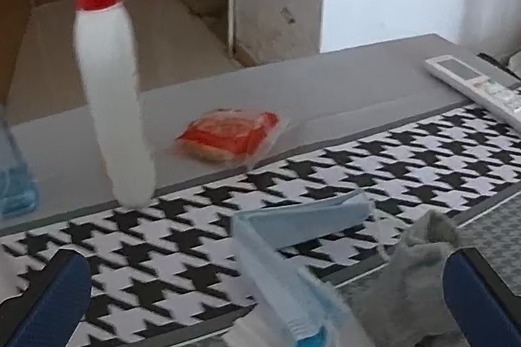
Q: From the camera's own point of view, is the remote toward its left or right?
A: right
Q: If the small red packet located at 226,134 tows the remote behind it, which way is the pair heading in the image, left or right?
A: left
